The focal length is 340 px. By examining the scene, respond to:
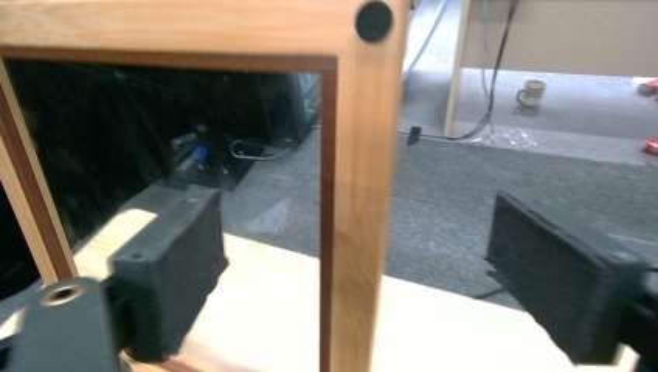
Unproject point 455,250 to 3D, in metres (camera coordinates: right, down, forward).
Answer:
(0.422, 0.215, 1.119)

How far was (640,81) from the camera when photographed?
1.663 meters

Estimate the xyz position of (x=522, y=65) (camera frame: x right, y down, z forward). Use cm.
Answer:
(70.9, -43.9, 122.6)

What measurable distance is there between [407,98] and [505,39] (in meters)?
0.675

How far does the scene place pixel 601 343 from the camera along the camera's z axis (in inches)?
2.66

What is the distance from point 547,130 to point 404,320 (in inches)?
60.31

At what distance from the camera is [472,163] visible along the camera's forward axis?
1.403 meters

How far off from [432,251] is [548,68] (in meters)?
0.786

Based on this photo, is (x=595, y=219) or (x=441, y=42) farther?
(x=441, y=42)

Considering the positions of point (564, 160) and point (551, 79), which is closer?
point (564, 160)

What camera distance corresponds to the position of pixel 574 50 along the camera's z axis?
3.727 ft

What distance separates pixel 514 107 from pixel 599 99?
1.290ft

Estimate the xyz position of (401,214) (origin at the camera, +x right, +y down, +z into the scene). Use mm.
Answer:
(271, 109, 1259)

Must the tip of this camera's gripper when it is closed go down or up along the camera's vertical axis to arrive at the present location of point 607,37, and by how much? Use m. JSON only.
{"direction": "up", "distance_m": 0.484}

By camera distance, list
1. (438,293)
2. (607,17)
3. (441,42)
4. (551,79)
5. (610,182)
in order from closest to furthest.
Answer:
1. (438,293)
2. (607,17)
3. (610,182)
4. (551,79)
5. (441,42)

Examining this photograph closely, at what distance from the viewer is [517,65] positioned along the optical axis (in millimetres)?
1231

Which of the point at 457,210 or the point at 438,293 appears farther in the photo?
the point at 457,210

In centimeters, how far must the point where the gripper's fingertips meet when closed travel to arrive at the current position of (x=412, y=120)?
165.1

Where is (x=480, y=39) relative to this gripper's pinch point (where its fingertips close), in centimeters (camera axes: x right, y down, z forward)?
(54.0, -53.6, 110.0)

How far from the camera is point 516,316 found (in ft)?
0.981

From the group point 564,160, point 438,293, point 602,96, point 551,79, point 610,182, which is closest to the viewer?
point 438,293

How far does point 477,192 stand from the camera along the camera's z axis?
1285mm

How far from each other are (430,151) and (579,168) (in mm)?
568

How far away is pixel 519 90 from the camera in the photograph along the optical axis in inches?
68.40

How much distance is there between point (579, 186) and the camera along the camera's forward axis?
1.243 meters

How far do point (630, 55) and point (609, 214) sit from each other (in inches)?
20.82
